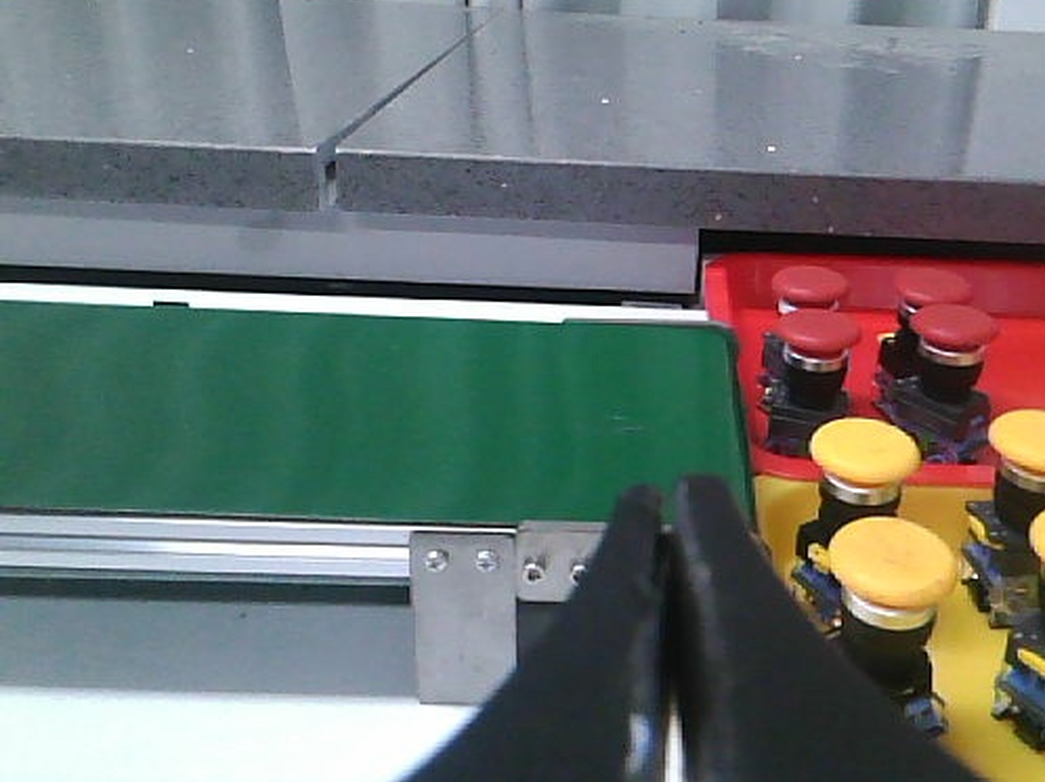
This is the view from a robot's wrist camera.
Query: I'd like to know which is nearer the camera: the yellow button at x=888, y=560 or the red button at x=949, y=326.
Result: yellow button
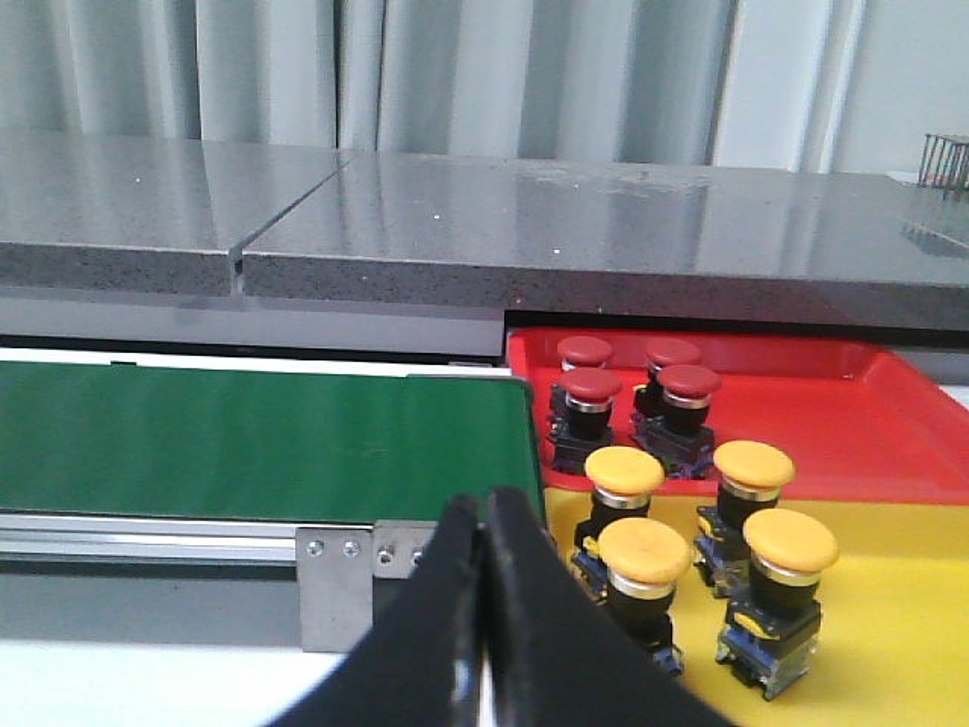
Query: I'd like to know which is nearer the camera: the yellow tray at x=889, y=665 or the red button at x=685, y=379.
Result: yellow tray
